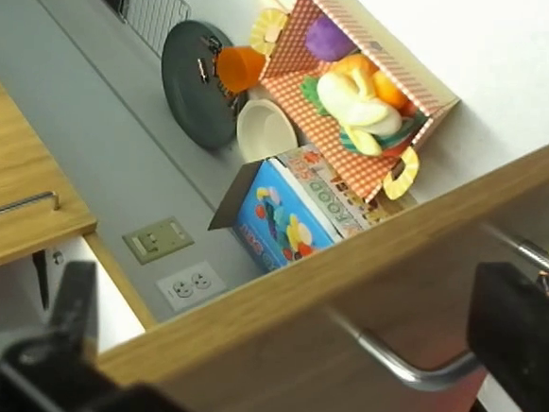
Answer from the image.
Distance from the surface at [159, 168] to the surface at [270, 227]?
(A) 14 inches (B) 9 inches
(A) 14 inches
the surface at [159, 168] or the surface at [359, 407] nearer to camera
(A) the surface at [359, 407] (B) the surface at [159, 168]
(A) the surface at [359, 407]
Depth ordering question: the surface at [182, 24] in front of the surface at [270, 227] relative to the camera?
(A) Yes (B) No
(B) No
